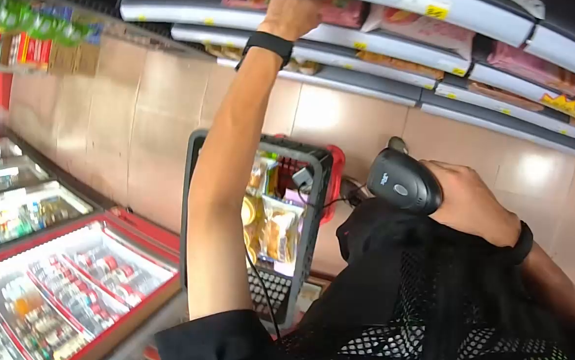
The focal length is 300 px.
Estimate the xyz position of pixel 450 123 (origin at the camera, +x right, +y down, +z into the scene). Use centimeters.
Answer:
(75.8, -25.8, 124.7)

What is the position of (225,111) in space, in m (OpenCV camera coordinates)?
(-0.072, -0.075, 0.333)

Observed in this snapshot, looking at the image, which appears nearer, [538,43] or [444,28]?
[538,43]

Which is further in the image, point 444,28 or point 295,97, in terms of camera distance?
point 295,97

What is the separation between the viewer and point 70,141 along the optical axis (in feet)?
6.411

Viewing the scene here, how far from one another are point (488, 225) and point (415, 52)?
1.173 feet

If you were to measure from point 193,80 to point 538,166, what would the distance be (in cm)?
192.6

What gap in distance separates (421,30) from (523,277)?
42.2cm

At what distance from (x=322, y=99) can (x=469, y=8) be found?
43.88 inches

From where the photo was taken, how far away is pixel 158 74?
160.1 cm

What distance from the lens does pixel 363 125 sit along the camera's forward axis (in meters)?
1.348

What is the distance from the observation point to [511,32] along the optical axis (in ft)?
0.798

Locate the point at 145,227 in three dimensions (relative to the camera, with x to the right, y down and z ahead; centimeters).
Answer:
(-85.4, 29.6, 164.4)

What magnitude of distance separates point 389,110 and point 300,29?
1017mm

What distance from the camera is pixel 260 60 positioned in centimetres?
34.3

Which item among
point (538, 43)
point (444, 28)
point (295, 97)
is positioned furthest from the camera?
point (295, 97)

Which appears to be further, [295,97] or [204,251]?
[295,97]

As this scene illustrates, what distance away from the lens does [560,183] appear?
1.089 metres

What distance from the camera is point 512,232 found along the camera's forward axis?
28.2 centimetres

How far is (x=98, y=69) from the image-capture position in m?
1.679

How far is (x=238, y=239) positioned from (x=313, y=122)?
1.145m

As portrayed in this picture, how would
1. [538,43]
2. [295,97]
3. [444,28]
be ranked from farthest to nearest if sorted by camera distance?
[295,97], [444,28], [538,43]

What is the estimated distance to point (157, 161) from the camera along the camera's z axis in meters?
1.668
